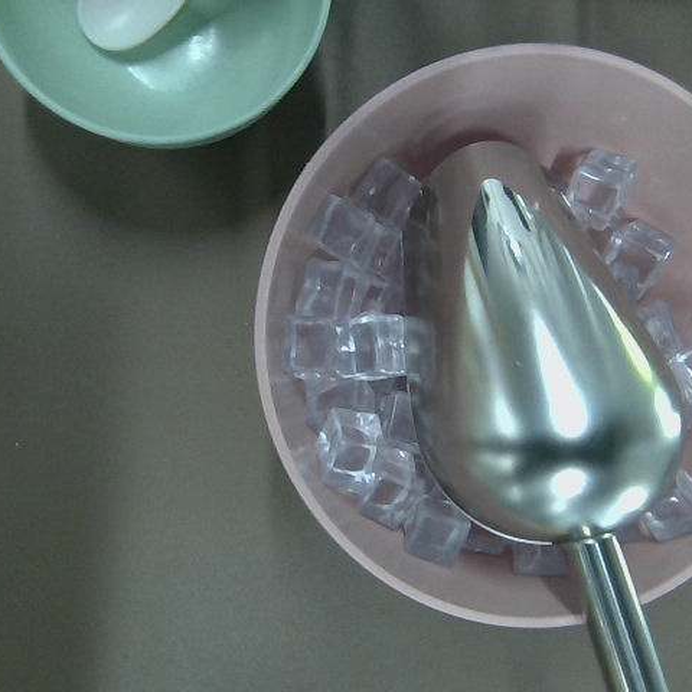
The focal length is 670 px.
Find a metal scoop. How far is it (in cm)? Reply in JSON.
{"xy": [547, 404], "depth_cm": 22.5}
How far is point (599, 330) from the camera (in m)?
0.231
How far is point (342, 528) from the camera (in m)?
0.226
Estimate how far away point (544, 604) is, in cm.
23.8
